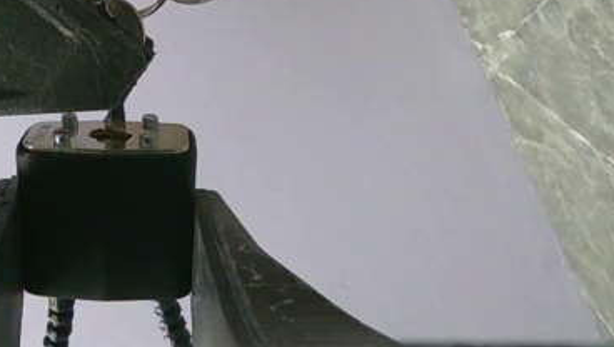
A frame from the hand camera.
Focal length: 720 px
Q1. Distance of the point at (x=59, y=191) from the lens?
A1. about 12.6 cm

Q2. Distance of the point at (x=196, y=12) from the lens?
A2. about 70.5 cm

Q3. Distance of the point at (x=534, y=145) from the lens?
A3. about 73.2 cm

Q4. Distance of the point at (x=513, y=44) from the lens?
A4. about 67.7 cm

Q5. Distance of the point at (x=321, y=7) from the lens?
A5. about 72.9 cm

Q6. Distance of the point at (x=85, y=90) from the lens?
A6. about 12.2 cm

Q7. Could you estimate how far the point at (x=543, y=137) is from the camera?
A7. about 70.7 cm

Q8. Judging from the image, how far is the point at (x=543, y=137) from the point at (x=59, y=191)?
A8. about 63.3 cm

